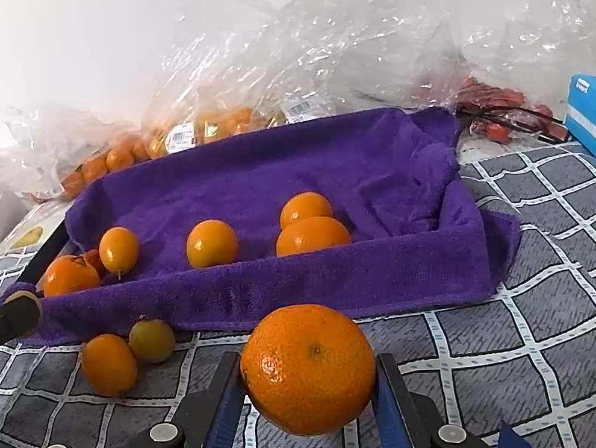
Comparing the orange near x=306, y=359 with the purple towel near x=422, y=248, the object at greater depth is the purple towel.
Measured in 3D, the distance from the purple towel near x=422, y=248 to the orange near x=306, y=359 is 90mm.
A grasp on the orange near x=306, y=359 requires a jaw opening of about 40mm.
